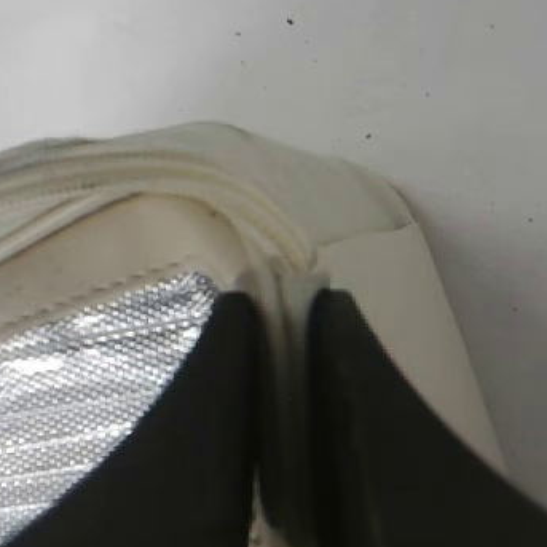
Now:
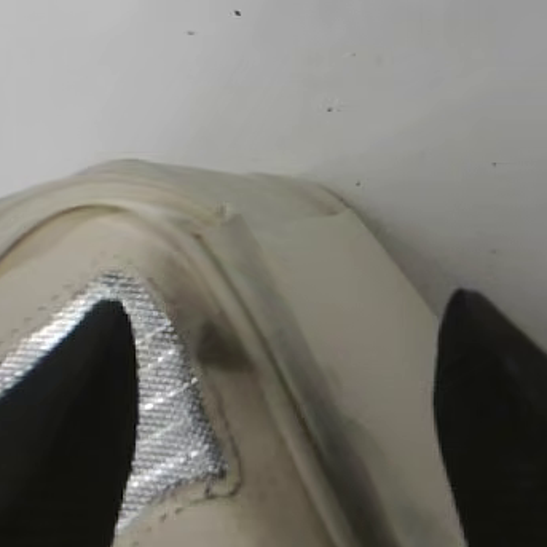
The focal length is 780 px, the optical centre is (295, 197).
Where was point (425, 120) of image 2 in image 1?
[453, 156]
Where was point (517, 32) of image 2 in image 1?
out of view
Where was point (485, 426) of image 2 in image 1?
on the gripper
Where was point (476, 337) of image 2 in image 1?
on the gripper
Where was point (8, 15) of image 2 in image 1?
out of view
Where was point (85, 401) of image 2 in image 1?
on the gripper
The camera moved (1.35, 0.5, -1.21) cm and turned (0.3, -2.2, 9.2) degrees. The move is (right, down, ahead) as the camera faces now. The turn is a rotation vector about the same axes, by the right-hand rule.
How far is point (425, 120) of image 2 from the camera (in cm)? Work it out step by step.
Match in image 1: (453, 156)
Lens distortion: small
With the camera's turn undone = (453, 156) rotated by (-0.3, 2.2, -9.2) degrees = (476, 132)
Disparity in x = 476 - 425 = 51 px
Pixels from centre = 476 - 295 = 181 px
Depth = (focal length * move right - pixels from centre * move ahead) / disparity = (780 * 1.35 - 181 * (-1.21)) / 51 = (1053 - (-219.01)) / 51 = 1272.01 / 51 = 24.9 cm
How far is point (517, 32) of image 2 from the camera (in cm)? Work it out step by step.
Match in image 1: out of view, so can't triangulate
Estimated depth: about 23.5 cm
